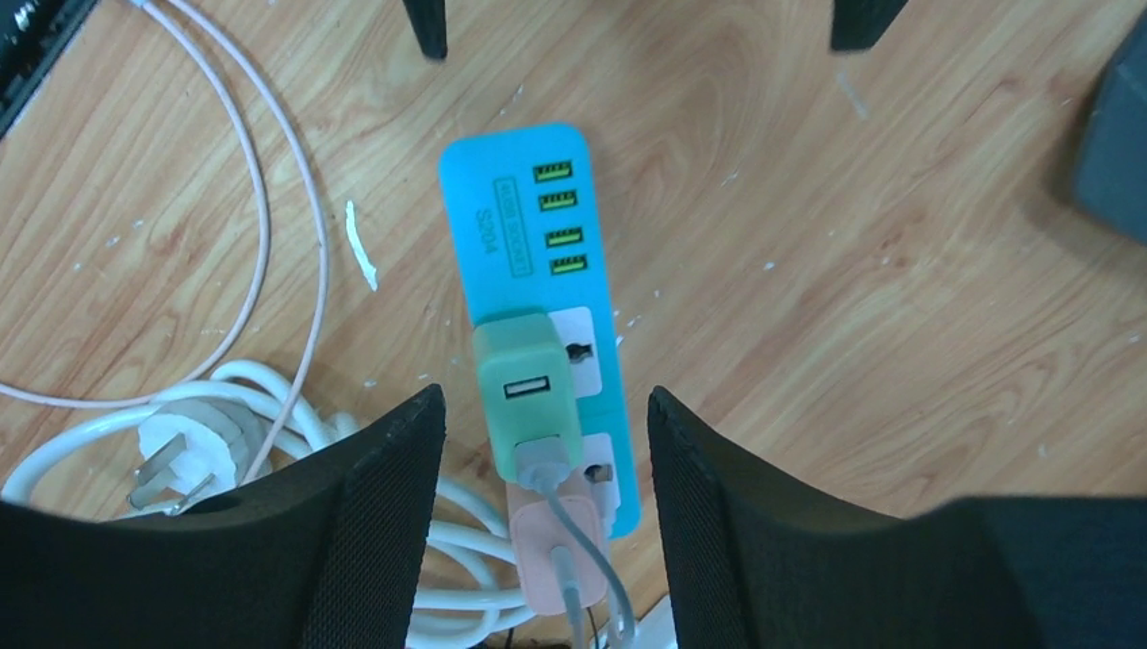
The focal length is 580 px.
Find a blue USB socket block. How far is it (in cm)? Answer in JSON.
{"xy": [516, 172], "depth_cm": 18.7}
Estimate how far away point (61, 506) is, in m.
0.234
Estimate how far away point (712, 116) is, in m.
0.219
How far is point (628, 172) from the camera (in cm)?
22.1
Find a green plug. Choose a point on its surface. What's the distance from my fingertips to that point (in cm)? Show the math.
Where the fingertips would meet: at (544, 397), depth ≈ 14.9 cm
Green plug: at (520, 352), depth ≈ 15.9 cm
Forward = object depth - fingertip depth = 15.9 - 14.9 = 1.0 cm
Right of the fingertips ≈ -0.7 cm
Down from the fingertips ≈ -1.1 cm
Total distance = √(forward² + right² + down²) = √(1.0² + (-0.7)² + (-1.1)²) = 1.6 cm
